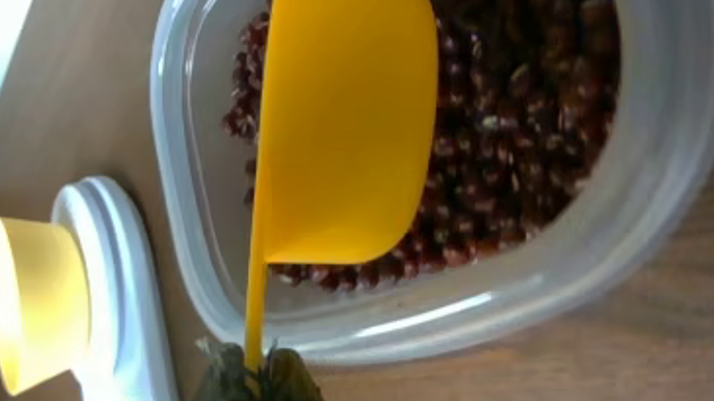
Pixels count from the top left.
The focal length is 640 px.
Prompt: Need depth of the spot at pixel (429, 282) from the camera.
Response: Roughly 12.0 centimetres

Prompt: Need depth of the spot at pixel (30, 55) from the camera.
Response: Roughly 65.3 centimetres

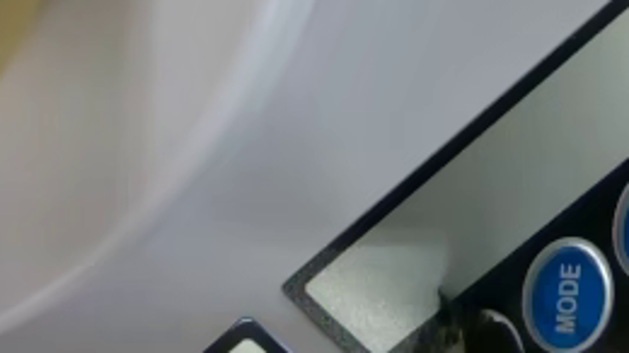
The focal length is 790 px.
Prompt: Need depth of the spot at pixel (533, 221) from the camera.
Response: Roughly 9.2 centimetres

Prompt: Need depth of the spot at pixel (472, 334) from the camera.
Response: Roughly 8.9 centimetres

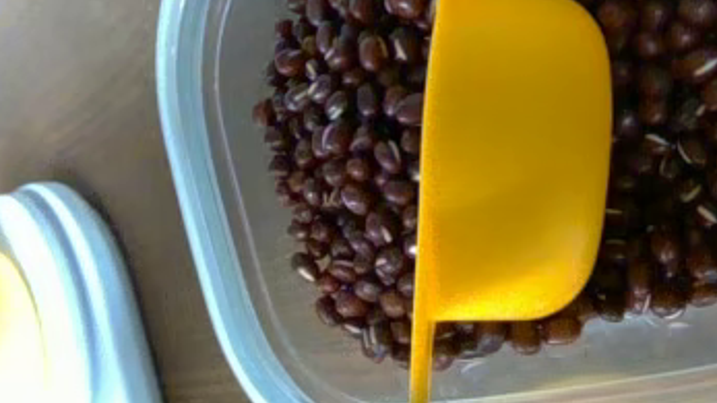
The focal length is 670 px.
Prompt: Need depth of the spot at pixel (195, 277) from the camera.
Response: Roughly 31.3 centimetres

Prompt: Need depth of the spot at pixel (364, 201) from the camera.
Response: Roughly 14.3 centimetres

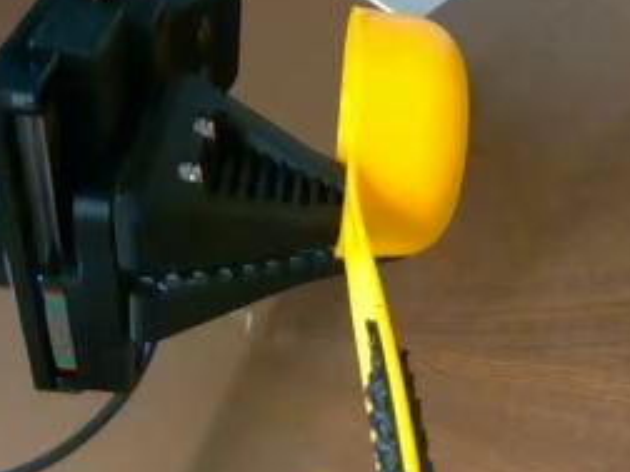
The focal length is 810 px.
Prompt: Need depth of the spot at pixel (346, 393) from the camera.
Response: Roughly 58.3 centimetres

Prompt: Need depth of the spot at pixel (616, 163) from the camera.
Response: Roughly 41.0 centimetres

